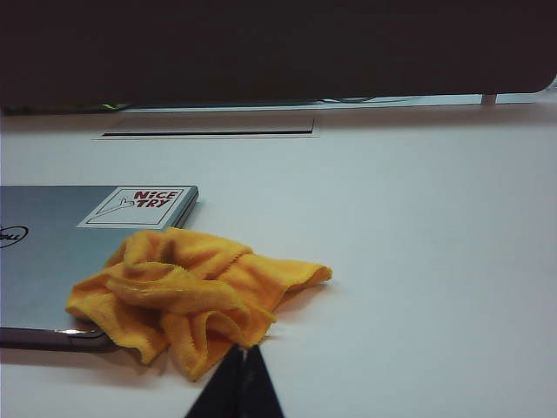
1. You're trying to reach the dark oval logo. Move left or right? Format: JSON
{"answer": "left"}
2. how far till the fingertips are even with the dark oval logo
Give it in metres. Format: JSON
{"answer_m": 0.254}
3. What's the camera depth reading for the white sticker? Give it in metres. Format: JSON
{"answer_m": 0.423}
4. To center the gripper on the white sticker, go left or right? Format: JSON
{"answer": "left"}
